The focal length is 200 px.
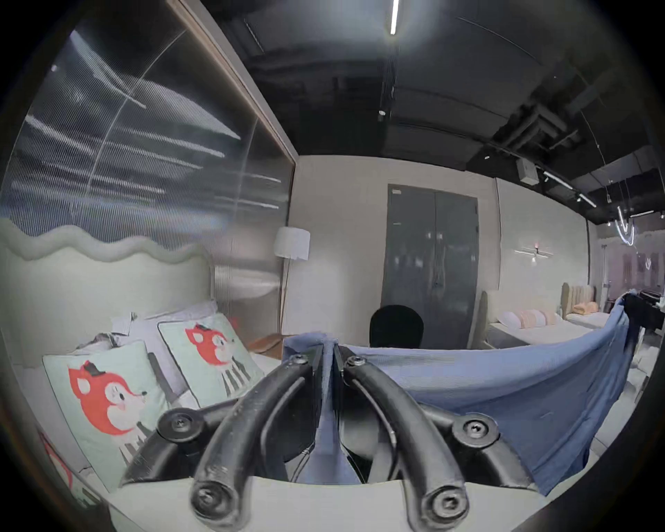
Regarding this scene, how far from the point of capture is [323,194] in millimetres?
2627

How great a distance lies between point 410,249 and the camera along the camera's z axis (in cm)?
248.5

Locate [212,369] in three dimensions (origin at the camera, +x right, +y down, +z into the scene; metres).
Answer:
(-0.474, 0.408, 0.609)

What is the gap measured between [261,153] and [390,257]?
6.529 feet

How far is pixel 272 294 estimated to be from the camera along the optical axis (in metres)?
2.303

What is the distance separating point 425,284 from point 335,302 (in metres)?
1.223

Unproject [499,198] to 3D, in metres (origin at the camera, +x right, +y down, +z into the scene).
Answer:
(2.652, -1.067, 2.287)

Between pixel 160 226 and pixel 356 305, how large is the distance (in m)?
2.252

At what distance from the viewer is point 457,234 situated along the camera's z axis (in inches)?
94.90

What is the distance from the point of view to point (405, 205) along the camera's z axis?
8.202 ft

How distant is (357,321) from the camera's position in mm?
2509

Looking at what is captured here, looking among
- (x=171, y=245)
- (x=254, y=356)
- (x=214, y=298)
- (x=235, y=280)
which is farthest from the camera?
(x=235, y=280)

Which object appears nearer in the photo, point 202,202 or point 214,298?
point 202,202

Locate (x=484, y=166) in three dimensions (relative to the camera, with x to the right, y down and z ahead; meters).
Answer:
(2.481, -1.628, 2.340)

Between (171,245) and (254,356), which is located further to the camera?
(254,356)

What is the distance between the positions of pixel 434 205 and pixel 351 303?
5.894ft

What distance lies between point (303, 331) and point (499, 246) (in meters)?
3.178

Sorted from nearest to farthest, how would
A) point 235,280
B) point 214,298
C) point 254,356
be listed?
point 254,356 → point 214,298 → point 235,280

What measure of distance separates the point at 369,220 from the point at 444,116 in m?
1.603

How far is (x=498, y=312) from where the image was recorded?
6.730 feet

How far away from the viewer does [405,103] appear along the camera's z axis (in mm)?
1422

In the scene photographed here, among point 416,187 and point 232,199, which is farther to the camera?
point 416,187

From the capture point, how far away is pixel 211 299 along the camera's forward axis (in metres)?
1.149
